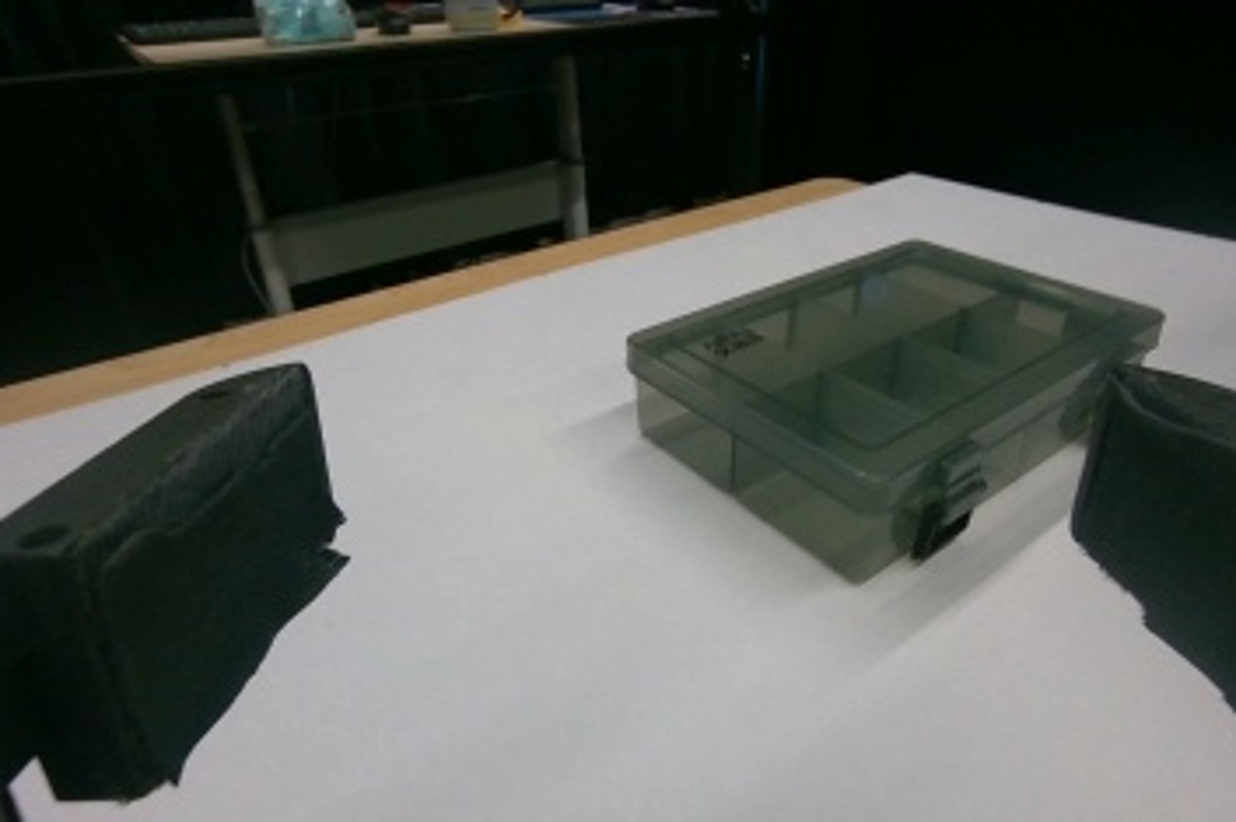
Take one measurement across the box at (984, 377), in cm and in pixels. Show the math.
Real span ≈ 21.2 cm
Edges: (700, 472), (1162, 319)
Span in pixels = sqrt((1162 - 700)^2 + (472 - 319)^2) = 487 px
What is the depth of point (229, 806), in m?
0.19
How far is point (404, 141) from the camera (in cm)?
196.3
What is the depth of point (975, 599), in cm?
25.0
